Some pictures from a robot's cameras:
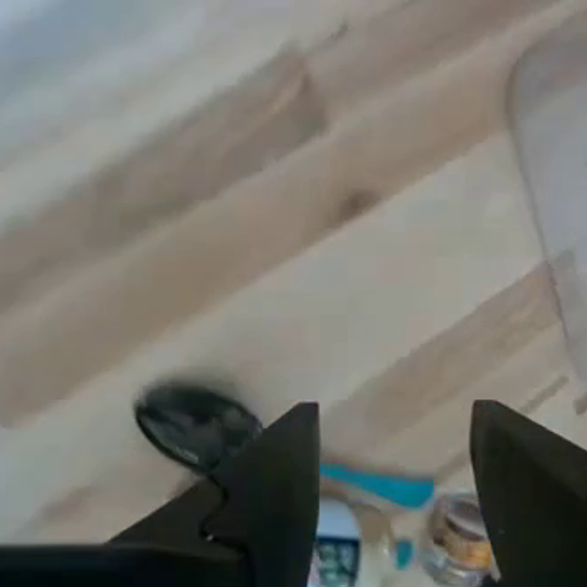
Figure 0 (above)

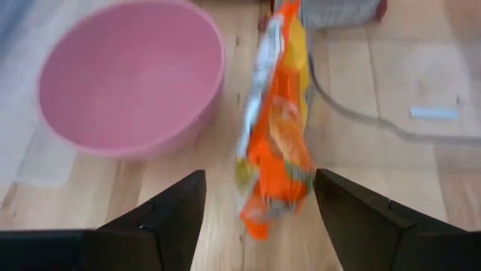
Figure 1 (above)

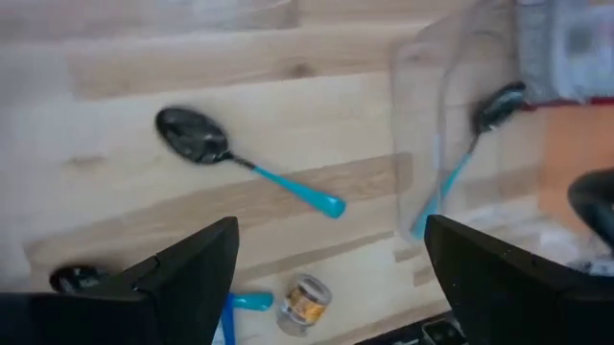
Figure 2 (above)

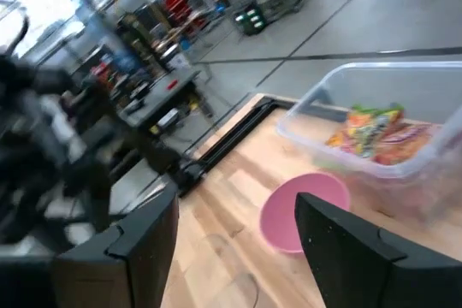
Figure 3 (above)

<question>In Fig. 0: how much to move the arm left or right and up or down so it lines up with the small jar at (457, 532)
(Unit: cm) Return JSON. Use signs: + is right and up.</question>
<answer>{"right_cm": 5.6, "up_cm": -19.2}</answer>
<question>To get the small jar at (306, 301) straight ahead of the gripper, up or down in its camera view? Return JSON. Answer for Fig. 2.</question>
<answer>{"estimate": "down"}</answer>
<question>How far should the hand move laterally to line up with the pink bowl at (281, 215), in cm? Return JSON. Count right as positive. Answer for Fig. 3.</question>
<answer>{"right_cm": 10.9}</answer>
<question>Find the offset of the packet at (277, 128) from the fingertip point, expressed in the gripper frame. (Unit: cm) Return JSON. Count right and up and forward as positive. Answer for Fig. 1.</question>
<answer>{"right_cm": 0.7, "up_cm": 2.0, "forward_cm": 1.6}</answer>
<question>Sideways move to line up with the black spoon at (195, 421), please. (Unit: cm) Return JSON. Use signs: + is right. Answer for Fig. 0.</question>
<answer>{"right_cm": -8.6}</answer>
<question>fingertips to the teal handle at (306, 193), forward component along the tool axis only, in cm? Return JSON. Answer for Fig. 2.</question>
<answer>{"estimate_cm": 19.0}</answer>
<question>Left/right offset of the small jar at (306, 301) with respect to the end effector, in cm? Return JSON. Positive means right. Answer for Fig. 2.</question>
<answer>{"right_cm": -1.3}</answer>
